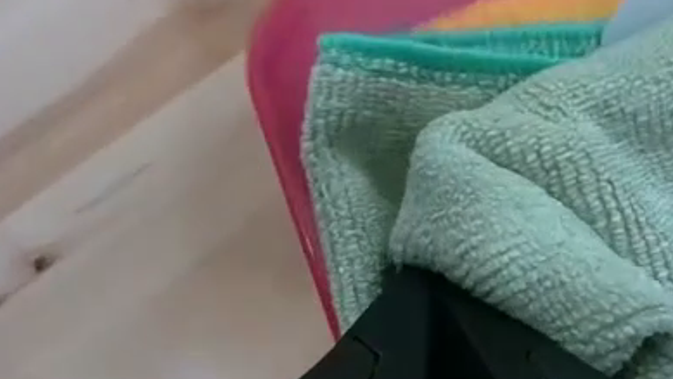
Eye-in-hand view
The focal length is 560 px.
How do pixel x=248, y=272 and the pale green towel at x=660, y=208 compare, which is closer to the camera?
=> In the comparison between pixel x=248, y=272 and the pale green towel at x=660, y=208, the closer to the camera is the pale green towel at x=660, y=208.
Compute the depth of the teal-edged green cloth at x=346, y=122 in camera coordinates. A rough figure will do.
=> By my estimate, the teal-edged green cloth at x=346, y=122 is 108 mm from the camera.
What's the camera's distance to pixel x=480, y=341? A rough figure will do.
=> Looking through the camera, pixel x=480, y=341 is about 71 mm away.
distance from camera to pixel x=179, y=170? A rough figure will do.
=> The distance between the camera and pixel x=179, y=170 comes out to 178 mm.
depth of pixel x=343, y=83
A rough figure will do.
=> Measured from the camera, pixel x=343, y=83 is 108 mm away.
